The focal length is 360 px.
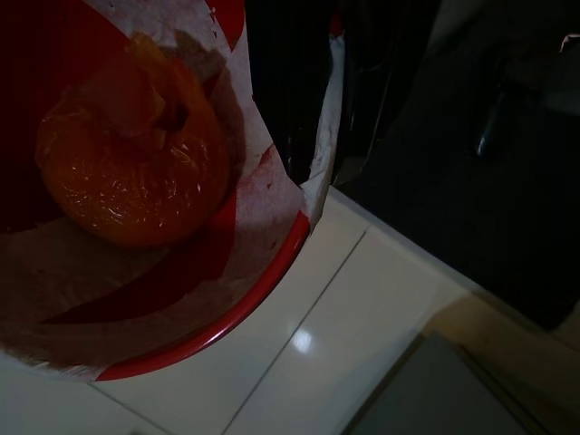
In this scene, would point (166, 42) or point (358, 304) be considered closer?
point (166, 42)

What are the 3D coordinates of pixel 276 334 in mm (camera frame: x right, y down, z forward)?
(-27, 220, 709)

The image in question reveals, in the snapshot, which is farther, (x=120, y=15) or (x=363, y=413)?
(x=363, y=413)

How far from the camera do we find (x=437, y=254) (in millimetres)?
686

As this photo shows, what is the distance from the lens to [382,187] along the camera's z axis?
0.667 metres

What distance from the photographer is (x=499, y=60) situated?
61.4 centimetres

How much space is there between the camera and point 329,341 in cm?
71.0

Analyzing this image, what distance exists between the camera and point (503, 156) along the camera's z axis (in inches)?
25.32

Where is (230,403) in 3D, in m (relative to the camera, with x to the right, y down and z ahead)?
(-0.122, 0.365, 0.724)

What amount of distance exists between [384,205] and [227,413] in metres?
0.521

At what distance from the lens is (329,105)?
2.75 inches

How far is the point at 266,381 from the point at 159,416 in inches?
9.10

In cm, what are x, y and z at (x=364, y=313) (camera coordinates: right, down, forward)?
(14.4, 17.5, 70.2)

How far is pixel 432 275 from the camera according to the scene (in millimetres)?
693

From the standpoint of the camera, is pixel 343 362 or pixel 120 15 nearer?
pixel 120 15

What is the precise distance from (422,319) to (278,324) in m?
0.283

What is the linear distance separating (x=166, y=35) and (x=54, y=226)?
0.126m

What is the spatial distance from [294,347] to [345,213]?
0.932 feet

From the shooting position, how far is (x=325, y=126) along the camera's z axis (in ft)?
0.238

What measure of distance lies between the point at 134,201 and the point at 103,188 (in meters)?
0.015

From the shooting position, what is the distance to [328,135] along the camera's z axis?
0.073 m
